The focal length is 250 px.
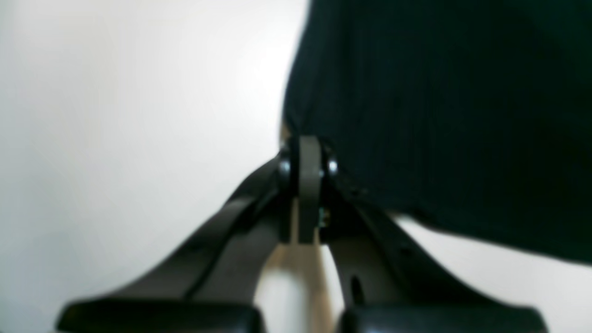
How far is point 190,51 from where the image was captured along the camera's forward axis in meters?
0.146

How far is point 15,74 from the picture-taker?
0.141 m

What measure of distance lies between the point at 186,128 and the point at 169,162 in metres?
0.020

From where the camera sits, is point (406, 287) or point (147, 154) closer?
point (406, 287)

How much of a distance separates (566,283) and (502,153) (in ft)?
0.254

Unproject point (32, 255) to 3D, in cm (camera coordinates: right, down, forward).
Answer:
(-13.4, 4.3, 12.2)

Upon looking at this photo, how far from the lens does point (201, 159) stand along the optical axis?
0.134 metres

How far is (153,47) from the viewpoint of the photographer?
5.73 inches

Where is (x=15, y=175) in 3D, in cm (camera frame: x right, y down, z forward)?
(-15.1, 0.4, 13.0)

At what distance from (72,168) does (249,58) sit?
112 millimetres

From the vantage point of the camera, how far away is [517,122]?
6.26 inches

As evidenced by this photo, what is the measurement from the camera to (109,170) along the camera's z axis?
13.2 cm

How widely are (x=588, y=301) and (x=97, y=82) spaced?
0.965 feet

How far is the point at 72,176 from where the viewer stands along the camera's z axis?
13.0 centimetres

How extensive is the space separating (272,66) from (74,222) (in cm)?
13.3

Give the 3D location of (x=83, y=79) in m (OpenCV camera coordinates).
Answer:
(-0.124, -0.051, 0.141)

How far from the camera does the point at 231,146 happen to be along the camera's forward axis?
0.447 ft

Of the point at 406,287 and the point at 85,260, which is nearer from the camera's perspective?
the point at 406,287

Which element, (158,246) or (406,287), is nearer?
(406,287)

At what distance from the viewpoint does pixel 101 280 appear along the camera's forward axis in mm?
122

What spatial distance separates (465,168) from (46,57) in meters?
0.258
